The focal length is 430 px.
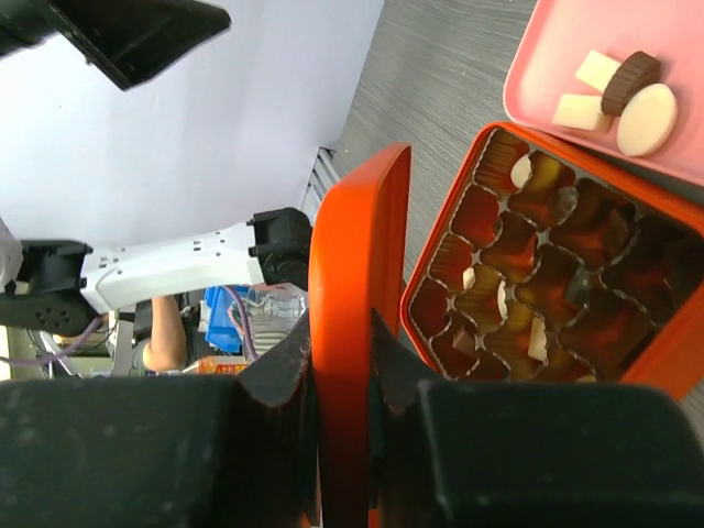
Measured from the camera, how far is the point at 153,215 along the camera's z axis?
77.4 centimetres

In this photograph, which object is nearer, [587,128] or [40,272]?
[587,128]

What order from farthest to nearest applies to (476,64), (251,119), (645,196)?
(251,119) > (476,64) > (645,196)

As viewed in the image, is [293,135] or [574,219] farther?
[293,135]

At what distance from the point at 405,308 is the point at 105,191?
604 millimetres

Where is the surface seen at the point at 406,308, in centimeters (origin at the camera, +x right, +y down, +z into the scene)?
(4.6, 3.9, 37.6)

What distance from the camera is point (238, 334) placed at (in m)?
1.046

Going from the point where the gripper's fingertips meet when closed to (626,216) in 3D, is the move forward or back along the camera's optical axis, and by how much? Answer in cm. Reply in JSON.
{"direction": "forward", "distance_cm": 7.9}

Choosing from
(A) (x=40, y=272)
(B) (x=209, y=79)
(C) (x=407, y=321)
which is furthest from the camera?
(B) (x=209, y=79)

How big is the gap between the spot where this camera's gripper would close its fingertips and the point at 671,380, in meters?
0.171

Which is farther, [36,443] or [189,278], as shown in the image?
[189,278]

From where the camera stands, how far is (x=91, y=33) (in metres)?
0.261

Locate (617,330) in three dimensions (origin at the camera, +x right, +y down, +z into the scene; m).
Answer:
(0.150, 0.038, 0.242)

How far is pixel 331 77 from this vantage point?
0.725 m

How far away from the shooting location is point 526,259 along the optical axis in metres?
0.305

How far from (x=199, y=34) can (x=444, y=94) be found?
26.2 centimetres

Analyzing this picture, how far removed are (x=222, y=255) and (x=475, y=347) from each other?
0.980 ft

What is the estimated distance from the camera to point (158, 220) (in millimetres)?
784

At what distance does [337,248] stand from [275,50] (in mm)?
675

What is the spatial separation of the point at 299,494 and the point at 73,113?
2.464ft

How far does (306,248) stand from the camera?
48.9cm

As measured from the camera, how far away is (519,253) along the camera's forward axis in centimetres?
30.6

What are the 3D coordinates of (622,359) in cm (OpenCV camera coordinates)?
(14.7, 5.2, 23.3)

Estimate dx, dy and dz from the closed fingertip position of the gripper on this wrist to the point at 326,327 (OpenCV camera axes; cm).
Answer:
(-0.3, -0.4, -5.4)

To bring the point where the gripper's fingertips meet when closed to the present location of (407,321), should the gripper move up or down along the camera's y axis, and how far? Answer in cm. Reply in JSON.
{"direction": "down", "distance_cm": 3.2}

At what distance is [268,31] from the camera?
0.656 metres

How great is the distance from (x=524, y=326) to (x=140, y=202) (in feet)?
2.260
